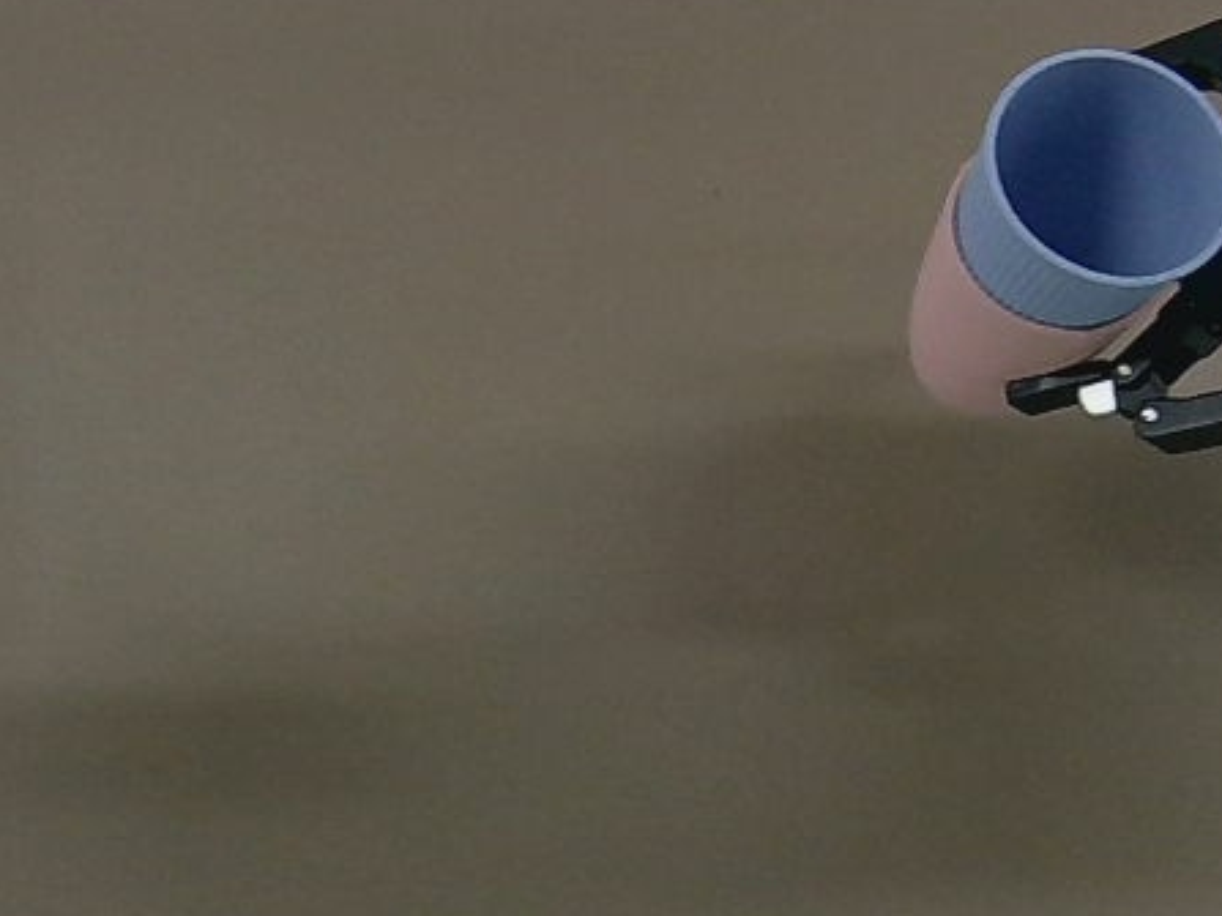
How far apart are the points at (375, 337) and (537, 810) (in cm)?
23.3
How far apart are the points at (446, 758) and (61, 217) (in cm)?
31.5
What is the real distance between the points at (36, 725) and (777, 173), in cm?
42.6
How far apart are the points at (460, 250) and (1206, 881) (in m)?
0.450
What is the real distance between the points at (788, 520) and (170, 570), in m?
0.284
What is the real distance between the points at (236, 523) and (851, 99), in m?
0.350
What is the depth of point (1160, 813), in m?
0.846
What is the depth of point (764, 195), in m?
0.880
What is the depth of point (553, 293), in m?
0.879
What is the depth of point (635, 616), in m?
0.855
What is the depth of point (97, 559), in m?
0.862
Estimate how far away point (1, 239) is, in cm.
88.0
